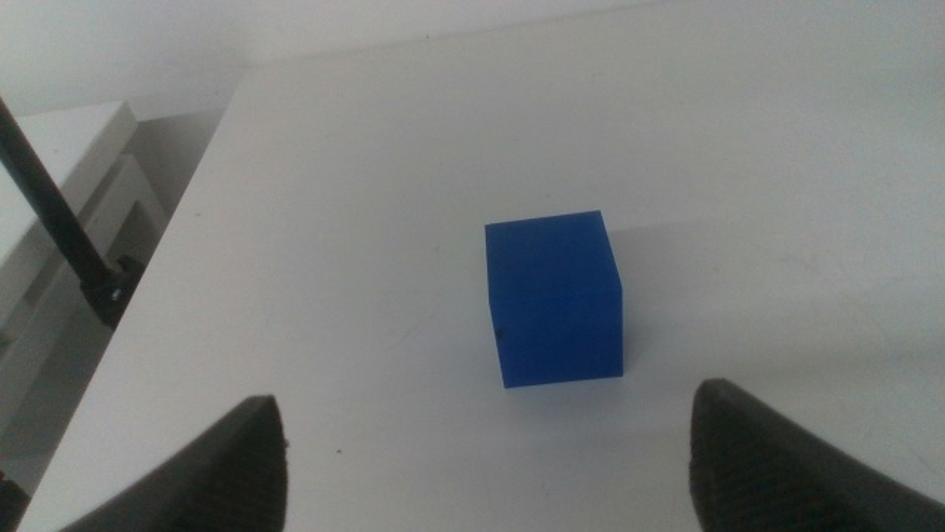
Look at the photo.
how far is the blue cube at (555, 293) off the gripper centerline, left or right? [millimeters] Right: 25mm
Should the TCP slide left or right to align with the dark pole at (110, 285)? Left
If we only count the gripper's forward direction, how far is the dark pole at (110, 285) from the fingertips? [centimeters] 30.9cm
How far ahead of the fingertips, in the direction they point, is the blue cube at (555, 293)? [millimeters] 113mm
